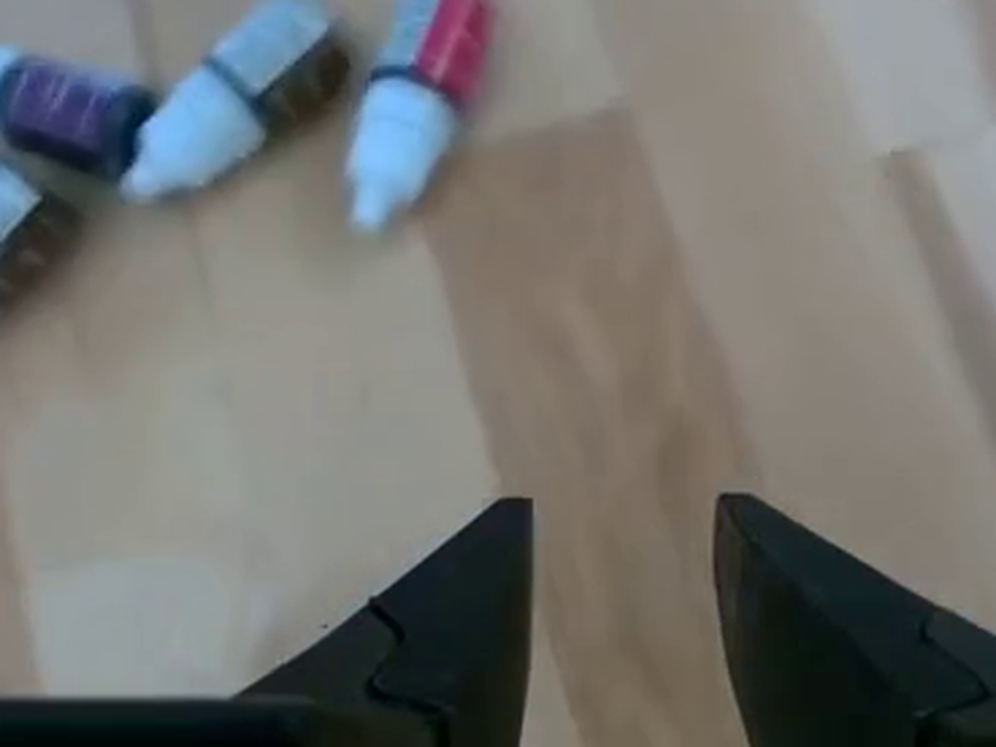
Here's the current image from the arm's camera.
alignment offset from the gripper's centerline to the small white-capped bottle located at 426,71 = 1.3 inches left, then 2.2 inches up.
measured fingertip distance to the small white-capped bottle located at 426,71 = 3.7 inches.
